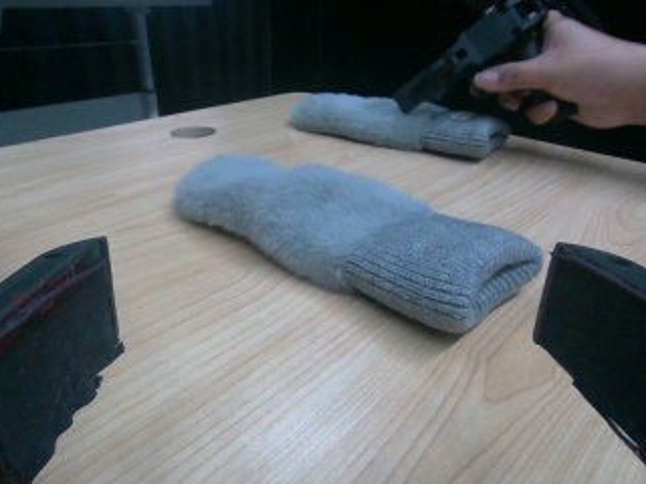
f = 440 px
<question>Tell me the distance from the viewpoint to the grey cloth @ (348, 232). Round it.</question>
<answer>23 centimetres</answer>
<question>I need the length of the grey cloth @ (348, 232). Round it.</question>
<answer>21 centimetres</answer>
